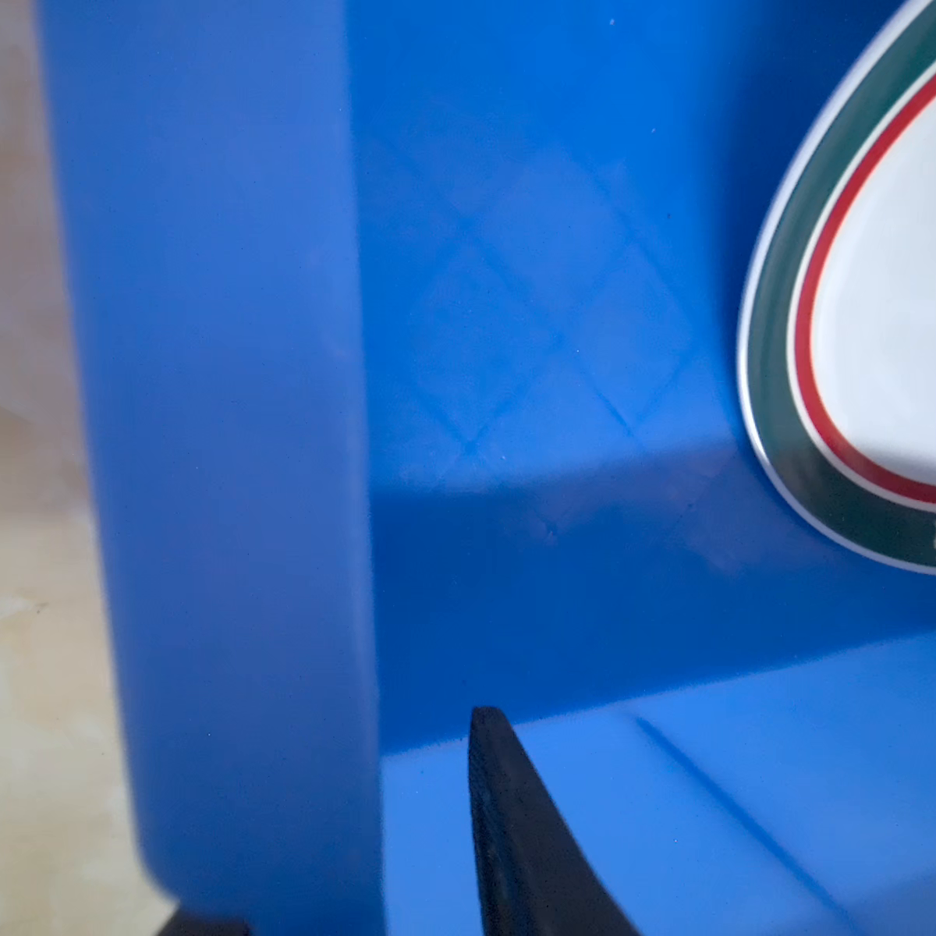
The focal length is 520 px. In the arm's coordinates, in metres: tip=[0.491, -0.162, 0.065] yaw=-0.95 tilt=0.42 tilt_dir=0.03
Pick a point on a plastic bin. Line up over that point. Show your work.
Plastic bin: at (554, 264)
Spot straight below the gripper: (341, 628)
Gap right in the picture ≈ 0.056 m
Gap up in the picture ≈ 0.090 m
Picture right, in the arm's axes = (cos(yaw), sin(yaw)) = (cos(-0.95), sin(-0.95)) = (0.582, -0.813)
Picture up, in the arm's axes = (-sin(yaw), cos(yaw)) = (0.813, 0.582)
Move = gap right × picture right + gap up × picture up = 0.056 × (0.582, -0.813) + 0.090 × (0.813, 0.582) = (0.106, 0.007) m
Target = tip + move = (0.491, -0.162) + (0.106, 0.007) = (0.597, -0.155) m
Distance to move = √(0.106² + 0.007²) = 0.106 m
Lined up already (within 0.02 m)? 0.106 ≥ 0.02, so no
